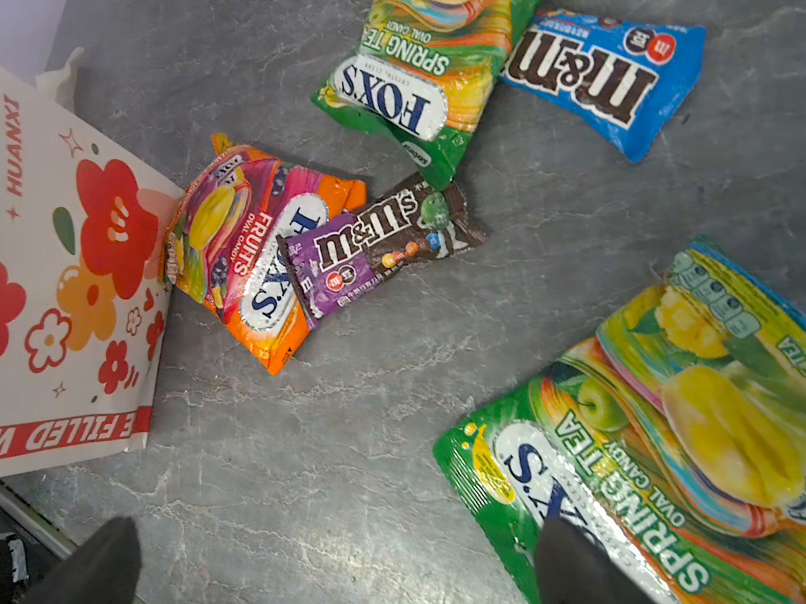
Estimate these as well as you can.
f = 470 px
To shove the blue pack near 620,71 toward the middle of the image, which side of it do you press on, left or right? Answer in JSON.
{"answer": "right"}
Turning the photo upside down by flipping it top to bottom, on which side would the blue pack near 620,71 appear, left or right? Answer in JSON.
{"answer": "right"}
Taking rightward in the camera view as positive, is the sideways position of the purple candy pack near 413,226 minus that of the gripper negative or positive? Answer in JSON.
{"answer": "positive"}
